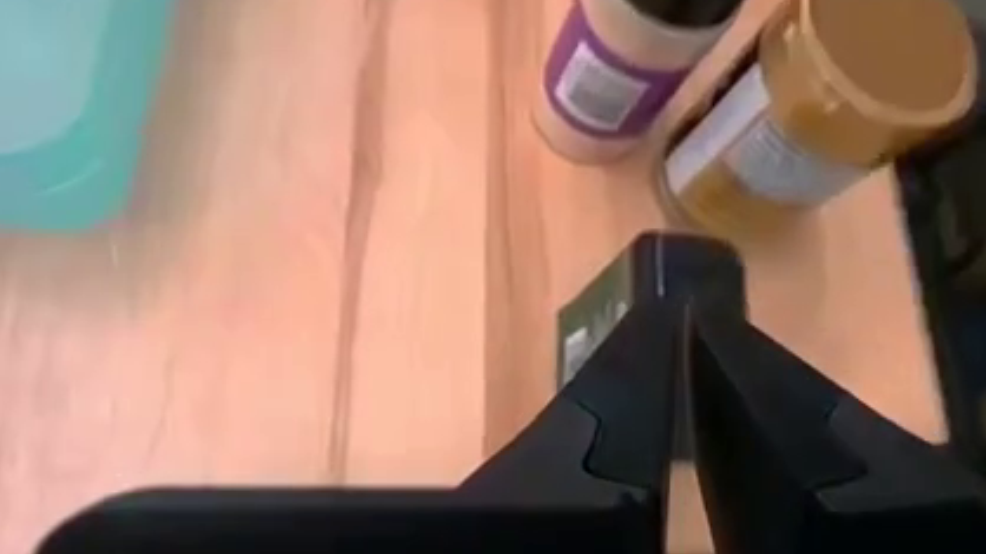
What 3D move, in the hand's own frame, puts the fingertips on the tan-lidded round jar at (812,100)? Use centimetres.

right by 4.8; up by 1.2; forward by 11.1

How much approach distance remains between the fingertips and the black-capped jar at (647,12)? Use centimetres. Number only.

12.4

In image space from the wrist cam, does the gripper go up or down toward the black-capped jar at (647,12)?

up

